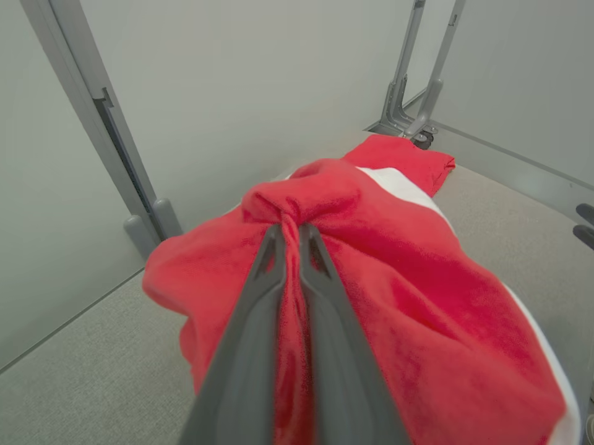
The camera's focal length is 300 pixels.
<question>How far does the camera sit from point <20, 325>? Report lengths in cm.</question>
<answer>approximately 56.9 centimeters</answer>
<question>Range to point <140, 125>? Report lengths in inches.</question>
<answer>approximately 21.5 inches</answer>
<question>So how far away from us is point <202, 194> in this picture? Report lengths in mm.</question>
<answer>approximately 754 millimeters</answer>
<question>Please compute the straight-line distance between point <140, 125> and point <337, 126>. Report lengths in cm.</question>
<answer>approximately 66.3 centimeters</answer>
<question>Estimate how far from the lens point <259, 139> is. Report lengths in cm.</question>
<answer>approximately 79.1 centimeters</answer>
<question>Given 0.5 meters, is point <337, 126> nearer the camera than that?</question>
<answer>no</answer>
